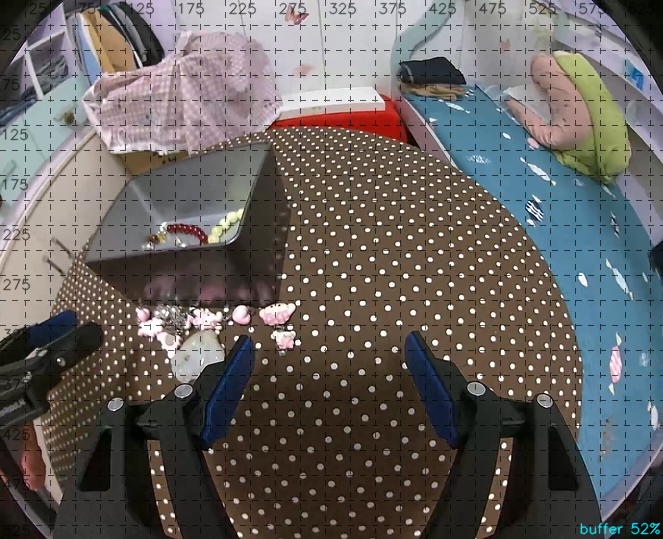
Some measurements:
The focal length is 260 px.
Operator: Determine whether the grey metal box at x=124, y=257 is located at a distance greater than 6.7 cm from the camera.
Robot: yes
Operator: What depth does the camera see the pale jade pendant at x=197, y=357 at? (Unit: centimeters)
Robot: around 14.6 cm
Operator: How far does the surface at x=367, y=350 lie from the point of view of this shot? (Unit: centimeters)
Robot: around 14.8 cm
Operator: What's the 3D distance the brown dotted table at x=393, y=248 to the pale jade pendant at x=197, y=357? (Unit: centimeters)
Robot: around 15.6 cm
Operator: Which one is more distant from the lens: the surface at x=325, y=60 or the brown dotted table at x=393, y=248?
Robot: the surface at x=325, y=60
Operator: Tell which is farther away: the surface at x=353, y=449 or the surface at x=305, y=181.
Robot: the surface at x=305, y=181
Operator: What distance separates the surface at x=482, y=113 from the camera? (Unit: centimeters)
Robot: around 88.7 cm
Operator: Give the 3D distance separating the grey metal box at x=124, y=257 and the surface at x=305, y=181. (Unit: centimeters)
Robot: around 17.2 cm
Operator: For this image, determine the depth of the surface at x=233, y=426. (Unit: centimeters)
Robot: around 12.9 cm
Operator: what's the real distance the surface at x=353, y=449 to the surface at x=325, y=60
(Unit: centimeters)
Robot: around 158.9 cm
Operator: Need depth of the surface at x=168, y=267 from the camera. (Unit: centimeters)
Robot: around 12.7 cm
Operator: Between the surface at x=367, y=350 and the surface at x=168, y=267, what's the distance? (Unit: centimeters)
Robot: around 12.6 cm
